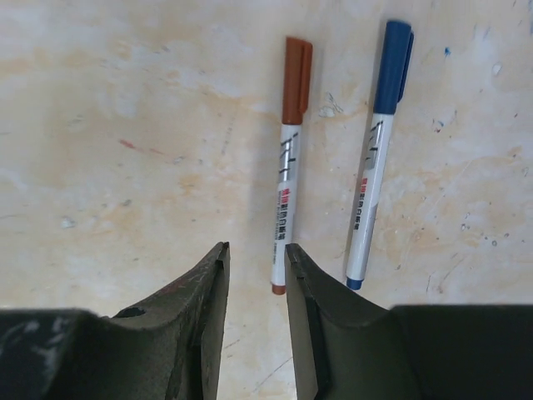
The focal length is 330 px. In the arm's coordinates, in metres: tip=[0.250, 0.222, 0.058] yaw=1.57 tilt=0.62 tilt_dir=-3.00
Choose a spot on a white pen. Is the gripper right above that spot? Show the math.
White pen: at (298, 50)
Where the gripper would land: (266, 218)
Offset right in the picture ≈ 0.015 m
Offset up in the picture ≈ 0.088 m
Picture right, in the arm's axes = (cos(yaw), sin(yaw)) = (cos(1.57), sin(1.57)) = (0.001, 1.000)
Picture up, in the arm's axes = (-sin(yaw), cos(yaw)) = (-1.000, 0.001)
Move = offset right · picture right + offset up · picture up = 0.015 · (0.001, 1.000) + 0.088 · (-1.000, 0.001) = (-0.088, 0.015) m
Goal = tip + move = (0.250, 0.222) + (-0.088, 0.015) = (0.162, 0.237) m
Length of the move = √((-0.088)² + 0.015²) = 0.089 m
Lined up (within 0.02 m)? 0.089 ≥ 0.02, so no
